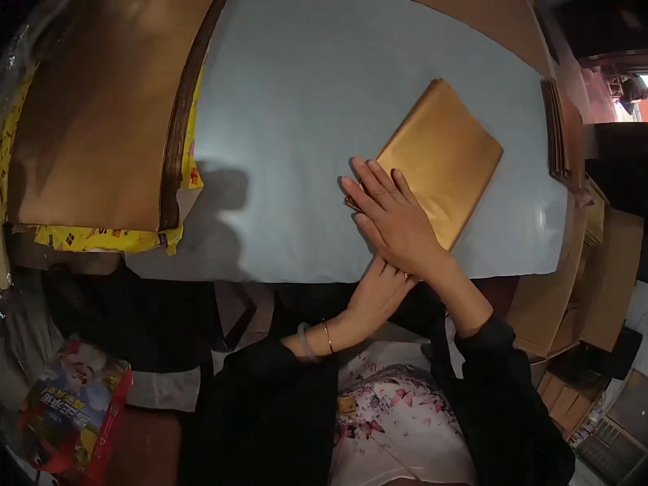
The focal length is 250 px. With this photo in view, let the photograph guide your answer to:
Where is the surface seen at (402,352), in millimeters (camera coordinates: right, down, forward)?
(127, 178, 364)

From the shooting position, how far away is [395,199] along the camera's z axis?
0.30 metres

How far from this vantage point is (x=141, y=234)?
0.26 m

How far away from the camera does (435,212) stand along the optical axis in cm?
32.7

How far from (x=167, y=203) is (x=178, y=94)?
0.464 feet

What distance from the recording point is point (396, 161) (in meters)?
0.31

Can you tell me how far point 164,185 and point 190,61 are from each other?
17.0 cm

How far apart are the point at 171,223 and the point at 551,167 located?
28.72 inches

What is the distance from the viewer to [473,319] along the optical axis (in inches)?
11.35

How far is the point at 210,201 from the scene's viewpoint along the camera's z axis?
278 mm

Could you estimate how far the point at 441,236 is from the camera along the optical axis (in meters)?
0.33

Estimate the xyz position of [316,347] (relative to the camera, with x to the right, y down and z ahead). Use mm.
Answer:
(-11, 142, 319)

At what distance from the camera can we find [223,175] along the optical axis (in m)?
0.28

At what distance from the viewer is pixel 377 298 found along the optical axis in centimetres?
32.2

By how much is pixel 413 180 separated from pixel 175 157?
1.019 feet

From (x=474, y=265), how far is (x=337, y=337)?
25.8cm

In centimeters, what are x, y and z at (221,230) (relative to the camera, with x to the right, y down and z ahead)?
(-12.5, -1.5, 28.7)
